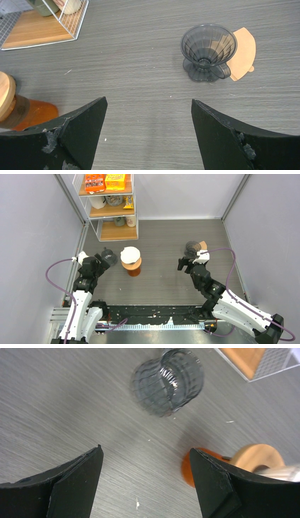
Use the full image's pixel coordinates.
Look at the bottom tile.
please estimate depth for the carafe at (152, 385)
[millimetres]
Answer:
Approximately 233 millimetres
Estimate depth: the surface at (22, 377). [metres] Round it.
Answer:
Approximately 0.23 metres
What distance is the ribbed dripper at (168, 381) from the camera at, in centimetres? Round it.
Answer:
Approximately 31 centimetres
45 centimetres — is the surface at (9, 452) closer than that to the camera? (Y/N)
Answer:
Y
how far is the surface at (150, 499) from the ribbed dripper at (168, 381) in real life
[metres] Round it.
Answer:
Approximately 0.24 metres
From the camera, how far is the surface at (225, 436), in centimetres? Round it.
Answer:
Approximately 38 centimetres
